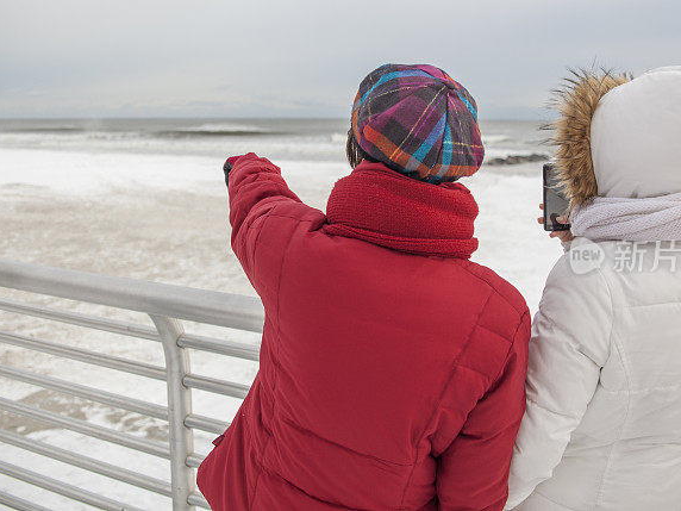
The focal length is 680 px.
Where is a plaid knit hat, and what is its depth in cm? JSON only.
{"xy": [418, 123], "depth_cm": 102.8}
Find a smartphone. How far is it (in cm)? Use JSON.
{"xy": [553, 200], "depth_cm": 141.0}
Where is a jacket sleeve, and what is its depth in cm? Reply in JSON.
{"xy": [561, 373], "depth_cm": 117.2}
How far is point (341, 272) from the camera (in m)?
1.047
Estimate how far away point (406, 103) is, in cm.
103.6
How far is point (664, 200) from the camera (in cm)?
117.1
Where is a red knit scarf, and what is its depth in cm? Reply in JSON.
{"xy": [403, 212], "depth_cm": 102.4}
